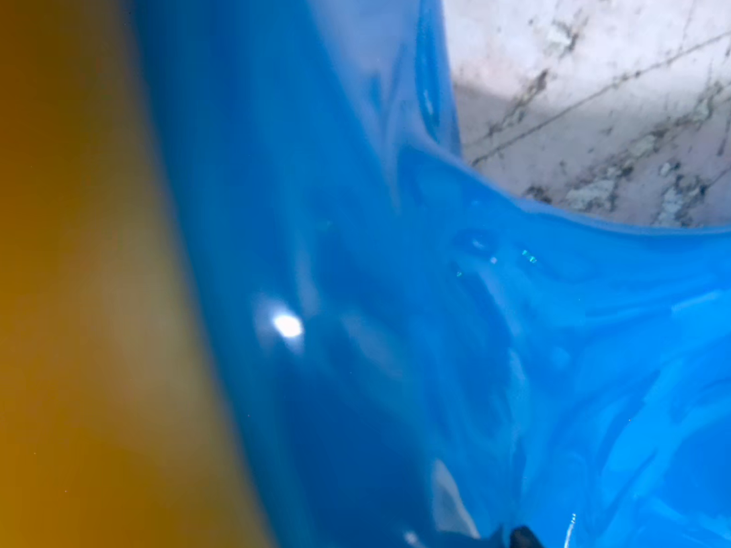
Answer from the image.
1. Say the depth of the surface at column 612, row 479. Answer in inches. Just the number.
6.1
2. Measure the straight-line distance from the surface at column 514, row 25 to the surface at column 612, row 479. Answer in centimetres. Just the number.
14.5
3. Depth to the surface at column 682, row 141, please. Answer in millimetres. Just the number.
128
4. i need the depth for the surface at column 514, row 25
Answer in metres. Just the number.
0.105
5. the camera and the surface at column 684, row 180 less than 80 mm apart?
no
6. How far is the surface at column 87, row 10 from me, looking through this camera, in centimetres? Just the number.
8.4
